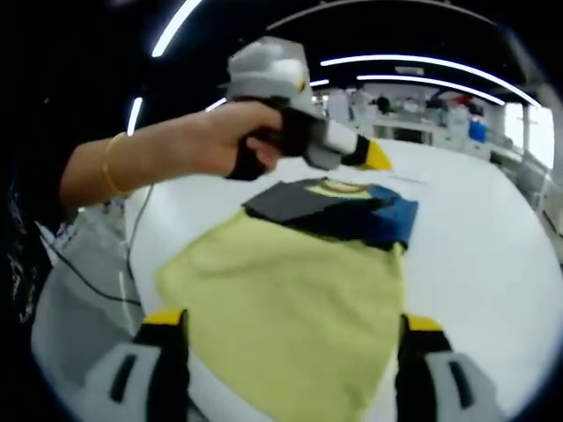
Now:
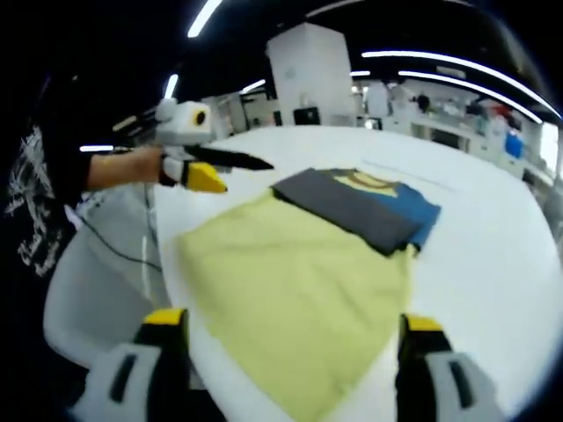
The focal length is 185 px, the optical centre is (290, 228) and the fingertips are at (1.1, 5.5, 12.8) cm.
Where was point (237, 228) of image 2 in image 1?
[214, 250]
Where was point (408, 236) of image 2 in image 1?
[392, 235]
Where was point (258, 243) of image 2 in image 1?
[238, 265]
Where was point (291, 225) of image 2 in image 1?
[269, 241]
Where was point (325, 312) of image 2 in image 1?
[322, 326]
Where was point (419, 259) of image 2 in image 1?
[407, 257]
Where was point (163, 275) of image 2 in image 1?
[143, 309]
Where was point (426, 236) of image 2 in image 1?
[409, 233]
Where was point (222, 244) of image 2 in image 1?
[201, 269]
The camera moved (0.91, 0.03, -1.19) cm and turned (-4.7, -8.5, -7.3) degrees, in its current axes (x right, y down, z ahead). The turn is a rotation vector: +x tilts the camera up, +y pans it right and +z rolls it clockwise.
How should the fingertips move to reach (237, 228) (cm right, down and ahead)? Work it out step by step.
Match in image 1: (214, 250)
Lens distortion: small
Corrected for the turn = (214, 250) rotated by (4.7, 8.5, 7.3) degrees = (244, 226)
Disparity in x = 244 - 237 = 7 px, too small to triangulate
Depth by eye ≈ 32.4 cm
Right of the camera ≈ -9.6 cm
Down from the camera ≈ -0.1 cm
Offset = (right, down, depth) - fingertips = (-9.6, -0.1, 32.4) - (1.1, 5.5, 12.8) = (-10.7, -5.6, 19.6) cm
Would the fingertips close on that exact spot? no
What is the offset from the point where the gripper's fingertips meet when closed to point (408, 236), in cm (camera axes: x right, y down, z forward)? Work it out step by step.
Match in image 1: (392, 235)
Lens distortion: too large to triangulate
Depth by eye ≈ 22.3 cm
Right of the camera ≈ 16.7 cm
Down from the camera ≈ 1.1 cm
Offset = (right, down, depth) - fingertips = (16.7, 1.1, 22.3) - (1.1, 5.5, 12.8) = (15.6, -4.4, 9.5) cm
Would the fingertips close on that exact spot? no
